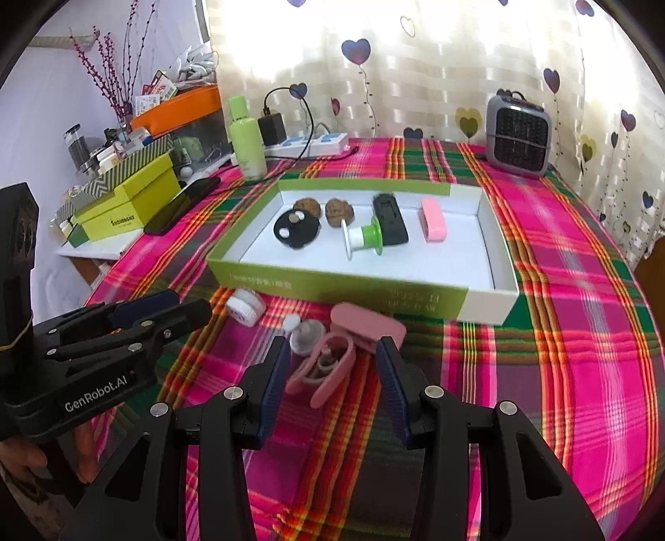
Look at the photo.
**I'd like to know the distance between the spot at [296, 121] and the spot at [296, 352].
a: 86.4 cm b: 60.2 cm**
b: 60.2 cm

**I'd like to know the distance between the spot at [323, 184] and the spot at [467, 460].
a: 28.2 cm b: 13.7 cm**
a: 28.2 cm

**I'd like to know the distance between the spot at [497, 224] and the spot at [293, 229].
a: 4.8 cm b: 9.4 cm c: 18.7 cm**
c: 18.7 cm

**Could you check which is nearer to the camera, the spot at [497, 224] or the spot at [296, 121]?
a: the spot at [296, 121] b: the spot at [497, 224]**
b: the spot at [497, 224]

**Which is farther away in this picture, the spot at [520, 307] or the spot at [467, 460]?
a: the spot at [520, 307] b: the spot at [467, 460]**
a: the spot at [520, 307]

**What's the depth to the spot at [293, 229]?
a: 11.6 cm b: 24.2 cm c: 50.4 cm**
b: 24.2 cm

